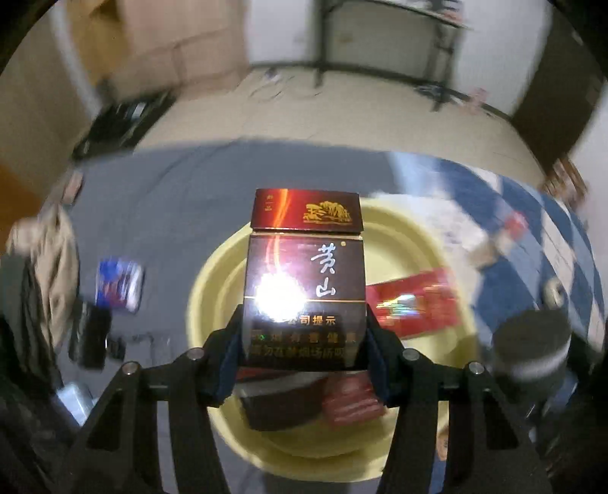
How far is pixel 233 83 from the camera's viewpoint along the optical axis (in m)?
1.33

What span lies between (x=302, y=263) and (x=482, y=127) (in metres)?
2.16

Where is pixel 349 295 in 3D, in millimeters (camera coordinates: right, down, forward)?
(20, 20, 95)

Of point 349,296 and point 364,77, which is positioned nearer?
point 349,296

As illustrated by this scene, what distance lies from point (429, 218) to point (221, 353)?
26.6 centimetres

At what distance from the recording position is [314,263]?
0.10 meters

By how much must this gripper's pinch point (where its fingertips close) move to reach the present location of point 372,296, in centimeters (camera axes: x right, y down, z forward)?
(6.0, 0.4, 5.5)

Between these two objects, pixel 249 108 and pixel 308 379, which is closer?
pixel 308 379

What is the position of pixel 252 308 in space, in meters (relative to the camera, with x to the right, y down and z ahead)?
(-0.020, 0.025, 0.093)

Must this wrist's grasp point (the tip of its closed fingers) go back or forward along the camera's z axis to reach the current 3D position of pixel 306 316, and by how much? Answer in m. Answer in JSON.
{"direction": "back", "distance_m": 0.038}

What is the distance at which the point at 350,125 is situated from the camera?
3.697 feet

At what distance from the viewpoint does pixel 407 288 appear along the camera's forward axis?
0.595 ft

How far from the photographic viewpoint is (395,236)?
221mm

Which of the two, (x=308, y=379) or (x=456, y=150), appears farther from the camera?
(x=456, y=150)

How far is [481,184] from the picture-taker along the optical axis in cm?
27.5

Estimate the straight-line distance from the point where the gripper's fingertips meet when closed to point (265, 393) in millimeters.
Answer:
67

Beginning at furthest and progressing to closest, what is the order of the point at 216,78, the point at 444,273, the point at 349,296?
the point at 216,78 > the point at 444,273 > the point at 349,296

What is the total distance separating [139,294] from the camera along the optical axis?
225 mm

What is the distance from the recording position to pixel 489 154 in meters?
1.12

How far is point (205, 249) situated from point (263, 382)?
16.4 centimetres

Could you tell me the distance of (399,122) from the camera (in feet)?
3.84

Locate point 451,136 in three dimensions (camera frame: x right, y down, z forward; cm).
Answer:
(98.2, -73.6, 115.7)

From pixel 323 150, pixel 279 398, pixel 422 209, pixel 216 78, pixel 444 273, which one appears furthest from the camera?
pixel 216 78

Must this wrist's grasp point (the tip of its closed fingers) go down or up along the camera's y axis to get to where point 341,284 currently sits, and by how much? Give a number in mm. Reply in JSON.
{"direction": "up", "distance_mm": 20}

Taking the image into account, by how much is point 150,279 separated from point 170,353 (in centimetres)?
9.0

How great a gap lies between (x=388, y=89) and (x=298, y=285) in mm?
1917

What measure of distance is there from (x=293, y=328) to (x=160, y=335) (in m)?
0.20
